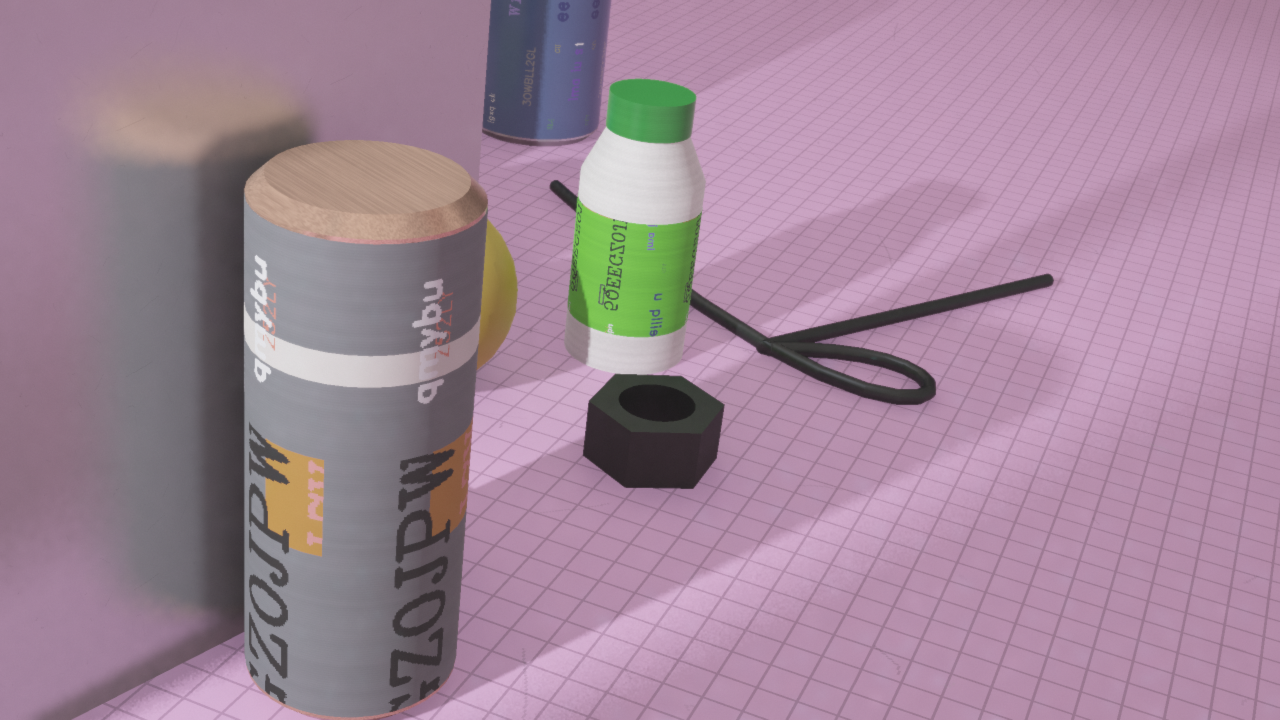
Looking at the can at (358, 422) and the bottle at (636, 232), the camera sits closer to the can.
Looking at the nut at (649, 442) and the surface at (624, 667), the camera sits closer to the surface at (624, 667).
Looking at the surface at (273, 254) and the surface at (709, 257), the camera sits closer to the surface at (273, 254).
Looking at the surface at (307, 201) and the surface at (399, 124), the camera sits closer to the surface at (307, 201).
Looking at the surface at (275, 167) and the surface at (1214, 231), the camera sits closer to the surface at (275, 167).
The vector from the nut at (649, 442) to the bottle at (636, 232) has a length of 9 centimetres.
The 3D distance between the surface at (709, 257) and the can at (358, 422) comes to 35 centimetres.
